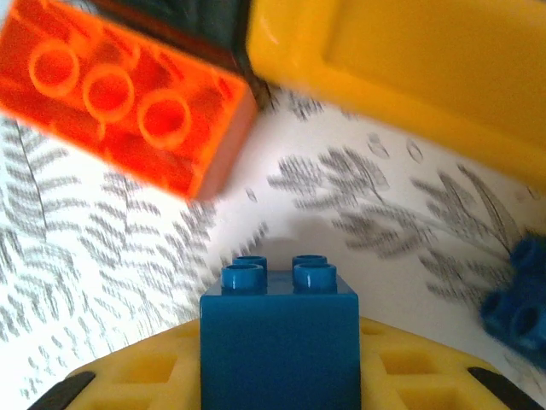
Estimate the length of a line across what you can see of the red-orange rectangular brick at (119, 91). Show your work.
Actual span ~ 3.1 cm
Endpoints: (93, 153), (143, 36)
Apparent span = sqrt((143 - 93)**2 + (153 - 36)**2) = 127 px
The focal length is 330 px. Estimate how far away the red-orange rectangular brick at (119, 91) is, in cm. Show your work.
Distance = focal length * actual span / apparent span = 330 * 3.1 / 127 = 8.1 cm
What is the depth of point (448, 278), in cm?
9.4
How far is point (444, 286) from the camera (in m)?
0.095
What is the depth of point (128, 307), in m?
0.102
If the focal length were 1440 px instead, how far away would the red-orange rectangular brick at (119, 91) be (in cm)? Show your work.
Distance = focal length * actual span / apparent span = 1440 * 3.1 / 127 = 35.1 cm
